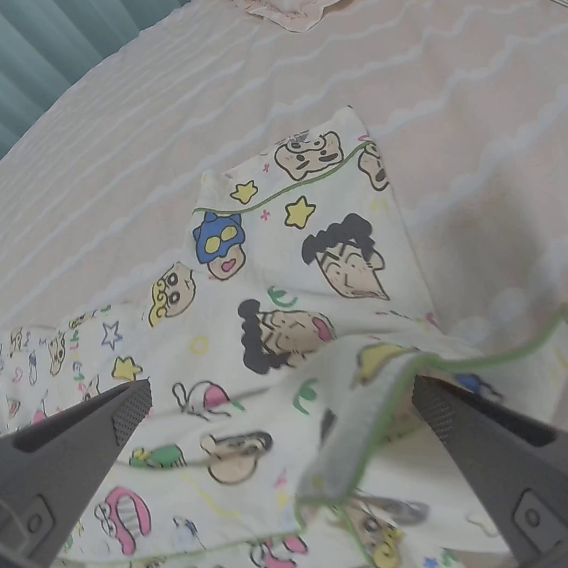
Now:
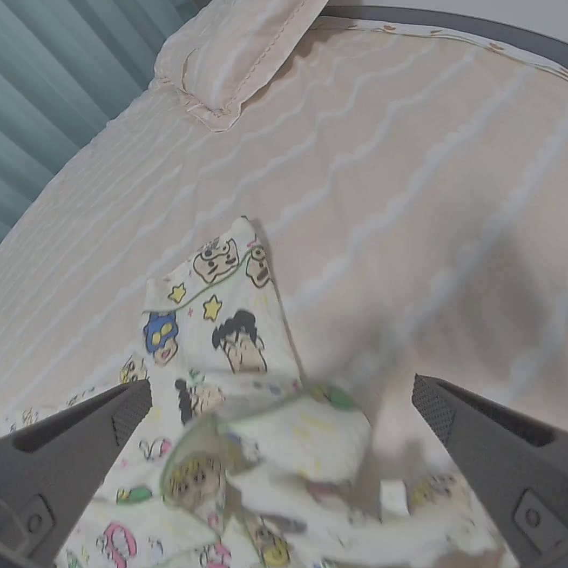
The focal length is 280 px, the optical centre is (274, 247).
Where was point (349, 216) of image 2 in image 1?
[478, 133]
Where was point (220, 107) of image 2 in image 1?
[295, 9]
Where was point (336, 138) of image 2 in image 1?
[449, 55]
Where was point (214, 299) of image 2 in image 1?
[303, 202]
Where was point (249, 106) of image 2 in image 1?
[331, 12]
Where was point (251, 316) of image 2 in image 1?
[367, 224]
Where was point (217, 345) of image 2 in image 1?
[311, 258]
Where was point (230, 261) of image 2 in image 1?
[327, 157]
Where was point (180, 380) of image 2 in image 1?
[250, 302]
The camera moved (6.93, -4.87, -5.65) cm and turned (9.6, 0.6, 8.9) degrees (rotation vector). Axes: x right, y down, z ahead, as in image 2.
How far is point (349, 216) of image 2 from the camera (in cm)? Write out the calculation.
Match in image 1: (478, 133)
Lens distortion: too large to triangulate
Depth ~ 24.0 cm
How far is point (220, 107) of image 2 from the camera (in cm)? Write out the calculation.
Match in image 1: (295, 9)
Lens distortion: too large to triangulate
Depth ~ 44.4 cm
